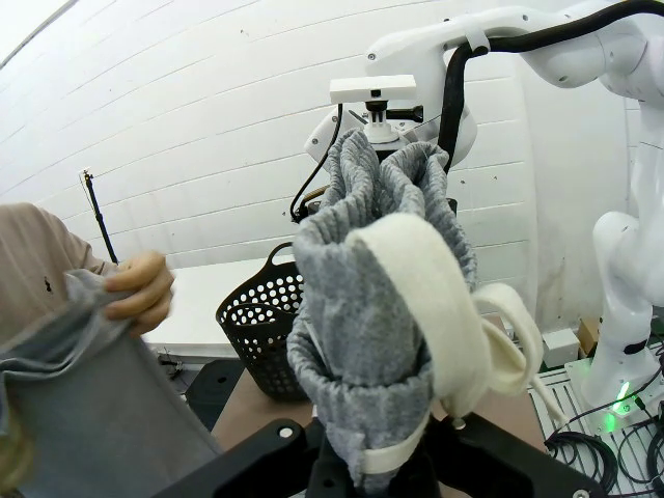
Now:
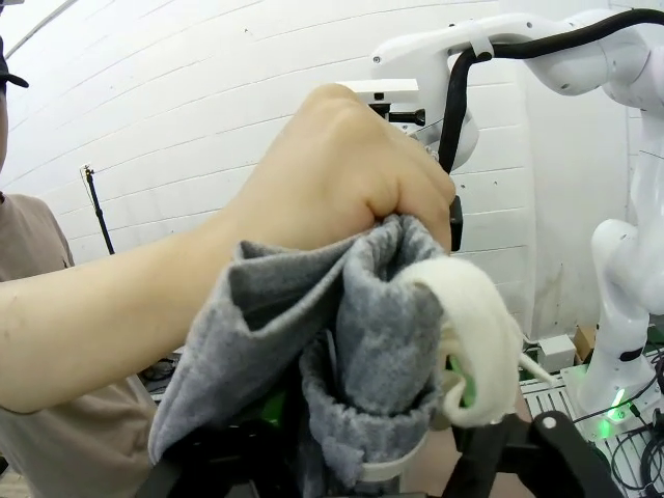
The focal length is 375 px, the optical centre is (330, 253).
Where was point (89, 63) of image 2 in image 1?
[86, 68]
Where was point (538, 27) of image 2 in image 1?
[535, 20]
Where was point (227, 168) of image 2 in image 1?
[227, 169]
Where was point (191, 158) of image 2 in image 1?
[190, 160]
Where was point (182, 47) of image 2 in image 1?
[178, 49]
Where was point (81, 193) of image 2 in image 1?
[80, 198]
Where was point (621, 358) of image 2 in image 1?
[626, 351]
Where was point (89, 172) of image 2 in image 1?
[88, 177]
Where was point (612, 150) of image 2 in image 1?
[612, 143]
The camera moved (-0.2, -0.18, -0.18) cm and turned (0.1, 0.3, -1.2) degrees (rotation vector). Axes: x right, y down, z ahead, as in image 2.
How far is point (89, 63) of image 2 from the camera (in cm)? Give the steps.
Same point in image 1: (86, 68)
Lens distortion: too large to triangulate
Depth by eye ≈ 164.7 cm
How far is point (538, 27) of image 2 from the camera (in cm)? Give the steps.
Same point in image 1: (535, 20)
Lens distortion: too large to triangulate
Depth by eye ≈ 35.9 cm
